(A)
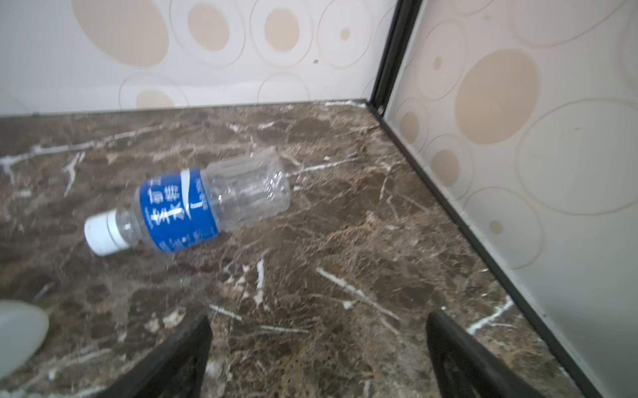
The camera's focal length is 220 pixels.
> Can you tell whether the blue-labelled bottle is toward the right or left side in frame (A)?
Left
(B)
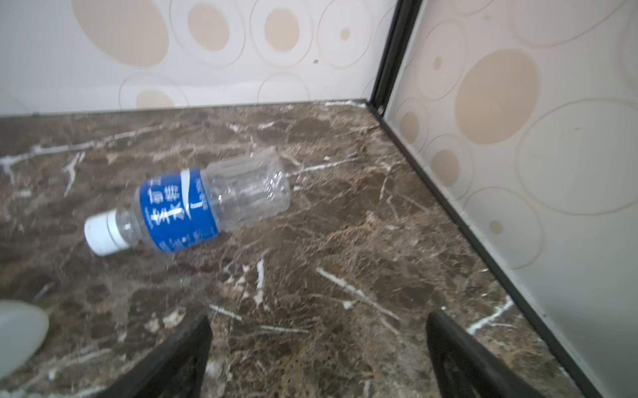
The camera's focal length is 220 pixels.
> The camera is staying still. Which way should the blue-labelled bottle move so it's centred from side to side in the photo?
Right
